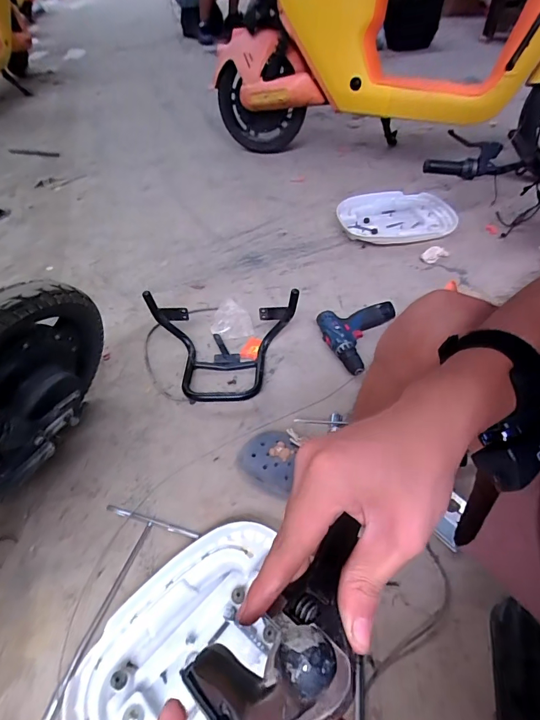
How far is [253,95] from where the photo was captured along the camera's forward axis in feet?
5.003

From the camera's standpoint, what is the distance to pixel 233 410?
0.837 metres

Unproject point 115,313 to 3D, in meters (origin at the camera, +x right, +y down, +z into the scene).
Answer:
(-0.409, -0.124, 1.068)

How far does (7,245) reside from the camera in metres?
1.327

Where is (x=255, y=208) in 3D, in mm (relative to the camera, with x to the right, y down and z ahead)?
(-51, -535, 1415)

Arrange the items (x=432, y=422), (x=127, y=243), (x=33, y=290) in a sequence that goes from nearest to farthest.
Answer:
(x=432, y=422) → (x=33, y=290) → (x=127, y=243)

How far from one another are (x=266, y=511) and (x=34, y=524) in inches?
16.02

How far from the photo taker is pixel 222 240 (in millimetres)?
1299

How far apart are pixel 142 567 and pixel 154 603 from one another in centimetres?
6.8

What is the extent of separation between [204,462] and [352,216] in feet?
3.118

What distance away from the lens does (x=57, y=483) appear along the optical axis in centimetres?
75.7

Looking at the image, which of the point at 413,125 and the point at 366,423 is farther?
the point at 413,125

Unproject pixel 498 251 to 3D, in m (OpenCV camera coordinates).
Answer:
(0.685, -0.325, 1.206)

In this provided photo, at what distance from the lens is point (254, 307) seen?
1.035 meters

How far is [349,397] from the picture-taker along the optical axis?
2.780 ft

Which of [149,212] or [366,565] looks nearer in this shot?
[366,565]

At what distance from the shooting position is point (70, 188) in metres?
1.610

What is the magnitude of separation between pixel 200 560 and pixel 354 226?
106.5 centimetres

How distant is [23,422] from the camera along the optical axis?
54.4cm

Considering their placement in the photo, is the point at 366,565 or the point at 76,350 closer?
the point at 366,565

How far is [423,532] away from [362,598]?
0.044 metres

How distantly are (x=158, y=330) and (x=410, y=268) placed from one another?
73.2 cm

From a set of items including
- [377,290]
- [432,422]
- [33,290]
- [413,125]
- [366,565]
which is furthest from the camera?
[413,125]
